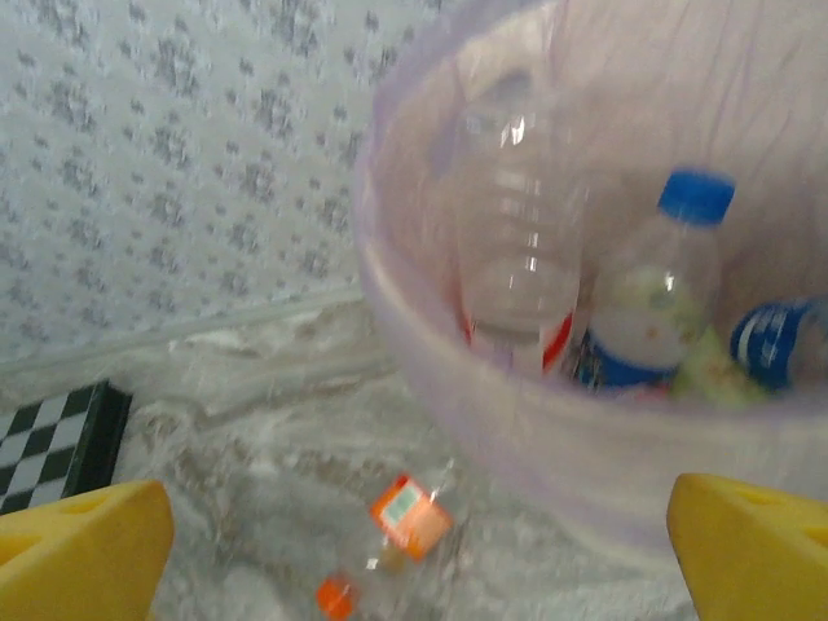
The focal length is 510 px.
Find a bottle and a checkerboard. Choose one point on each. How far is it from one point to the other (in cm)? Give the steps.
Bottle: at (656, 285), depth ≈ 26.2 cm
Checkerboard: at (61, 440), depth ≈ 57.2 cm
Difference in the image plane ≈ 55.5 cm
Depth difference = 57.2 − 26.2 = 31.0 cm
Straight-line distance = √(difference in the image plane² + depth difference²) = √(55.5² + 31.0²) = 63.6 cm
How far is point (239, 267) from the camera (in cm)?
62.8
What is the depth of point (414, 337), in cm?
17.1
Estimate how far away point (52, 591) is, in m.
0.07
